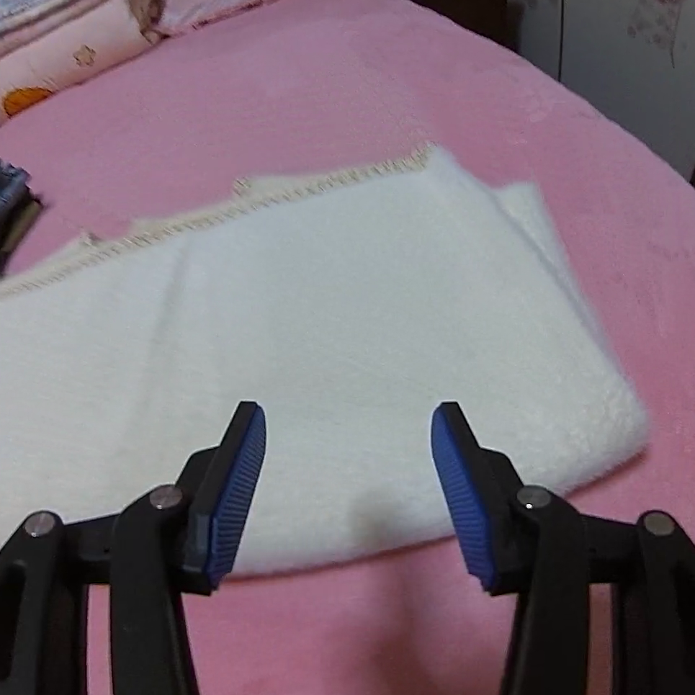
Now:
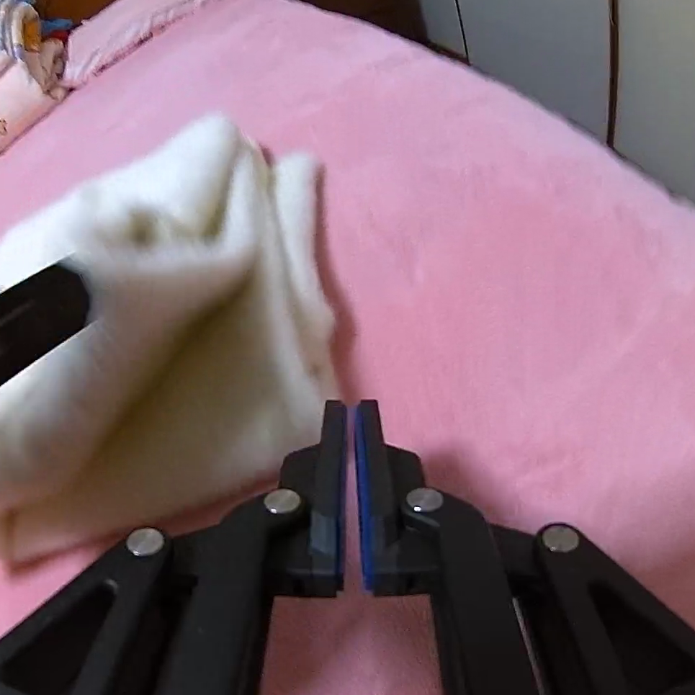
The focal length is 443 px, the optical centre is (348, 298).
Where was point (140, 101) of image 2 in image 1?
[277, 68]
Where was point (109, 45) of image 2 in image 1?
[216, 2]
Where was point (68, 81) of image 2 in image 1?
[164, 27]
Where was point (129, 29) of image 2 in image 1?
out of view
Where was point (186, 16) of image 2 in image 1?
out of view
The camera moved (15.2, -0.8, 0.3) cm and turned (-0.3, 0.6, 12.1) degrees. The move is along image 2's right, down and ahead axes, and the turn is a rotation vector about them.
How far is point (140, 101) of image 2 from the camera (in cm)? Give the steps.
Match in image 1: (277, 68)
Lens distortion: too large to triangulate
Estimated depth ≈ 62.0 cm
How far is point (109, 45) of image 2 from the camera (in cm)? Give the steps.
Match in image 1: (216, 2)
Lens distortion: too large to triangulate
Estimated depth ≈ 107.5 cm
